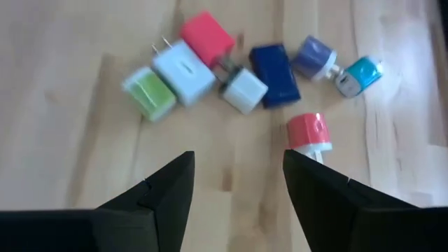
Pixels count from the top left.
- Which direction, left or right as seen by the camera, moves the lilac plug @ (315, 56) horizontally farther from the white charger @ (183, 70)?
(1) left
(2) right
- (2) right
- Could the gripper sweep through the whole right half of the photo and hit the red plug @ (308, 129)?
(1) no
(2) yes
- (2) yes
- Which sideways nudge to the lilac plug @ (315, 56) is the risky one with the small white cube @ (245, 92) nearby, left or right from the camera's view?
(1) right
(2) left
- (2) left
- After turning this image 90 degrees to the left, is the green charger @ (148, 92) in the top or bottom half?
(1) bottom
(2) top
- (1) bottom
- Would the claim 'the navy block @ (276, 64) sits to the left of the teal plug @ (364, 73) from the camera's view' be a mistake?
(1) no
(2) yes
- (1) no
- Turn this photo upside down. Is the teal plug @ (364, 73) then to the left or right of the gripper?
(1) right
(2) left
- (2) left
